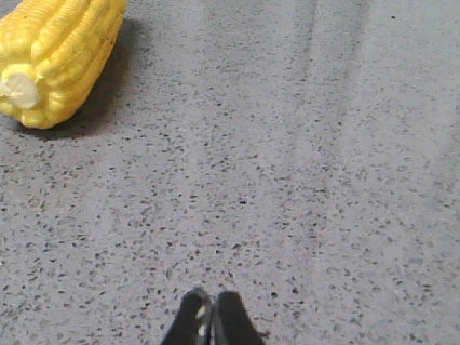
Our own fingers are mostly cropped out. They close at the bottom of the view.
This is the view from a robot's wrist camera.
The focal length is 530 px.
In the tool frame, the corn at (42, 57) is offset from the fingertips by 7 cm to the left, 4 cm up and 13 cm forward.
